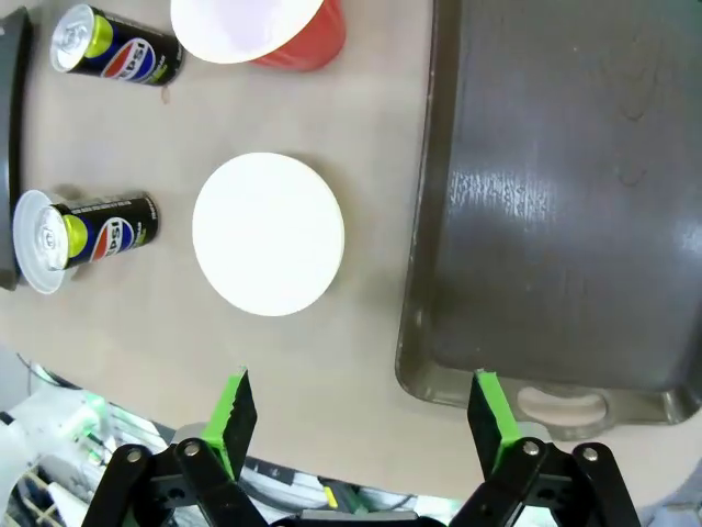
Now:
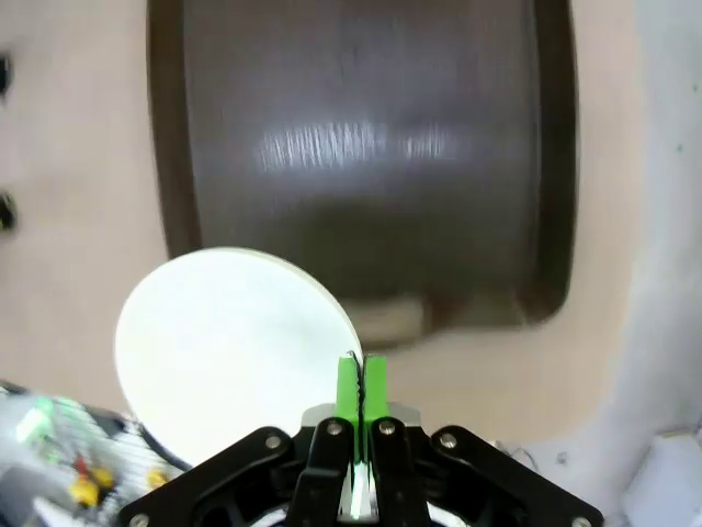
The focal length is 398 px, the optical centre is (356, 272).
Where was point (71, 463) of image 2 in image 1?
hidden
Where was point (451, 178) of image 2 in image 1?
[653, 301]
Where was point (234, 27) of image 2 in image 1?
[513, 112]
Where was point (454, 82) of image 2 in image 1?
[675, 224]
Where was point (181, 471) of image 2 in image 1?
hidden
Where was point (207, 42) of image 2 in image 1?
[482, 116]
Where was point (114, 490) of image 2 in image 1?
hidden
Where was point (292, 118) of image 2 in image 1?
[551, 221]
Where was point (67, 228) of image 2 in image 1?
hidden
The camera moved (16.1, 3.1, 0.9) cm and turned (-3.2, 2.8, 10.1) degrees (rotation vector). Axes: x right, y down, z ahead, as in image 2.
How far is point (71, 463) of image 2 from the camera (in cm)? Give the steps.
In image 1: hidden, so can't triangulate
Depth: about 61.9 cm
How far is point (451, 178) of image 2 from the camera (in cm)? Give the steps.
In image 1: (653, 301)
Lens distortion: too large to triangulate
Depth: about 25.9 cm
